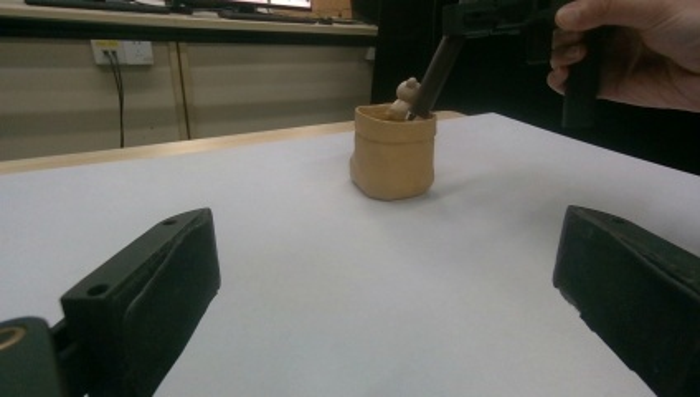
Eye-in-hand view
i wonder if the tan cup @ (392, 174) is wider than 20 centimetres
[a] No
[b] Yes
[a]
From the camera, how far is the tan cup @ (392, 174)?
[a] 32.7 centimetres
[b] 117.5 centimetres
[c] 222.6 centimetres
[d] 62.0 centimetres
[a]
